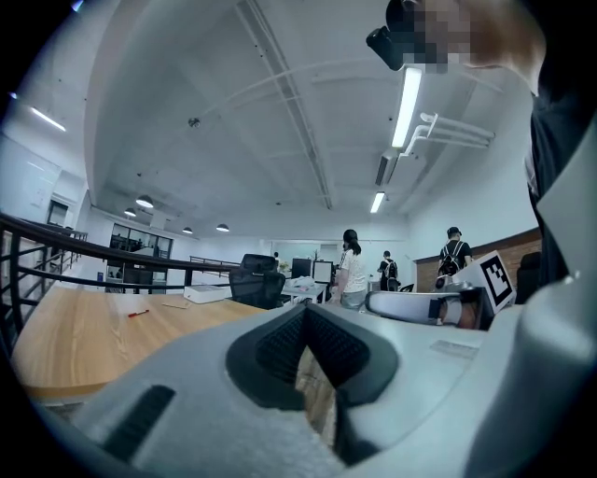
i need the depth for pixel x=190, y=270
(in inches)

Close to 43.6 inches.

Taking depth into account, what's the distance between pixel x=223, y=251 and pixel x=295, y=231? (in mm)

About 3389 millimeters, straight-line.

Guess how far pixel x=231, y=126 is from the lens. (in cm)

The depth is 225.1 centimeters.

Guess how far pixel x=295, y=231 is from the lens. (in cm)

I'd estimate 553.7 centimeters.

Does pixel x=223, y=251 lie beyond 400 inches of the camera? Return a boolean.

False

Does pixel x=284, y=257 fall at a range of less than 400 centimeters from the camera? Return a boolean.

False

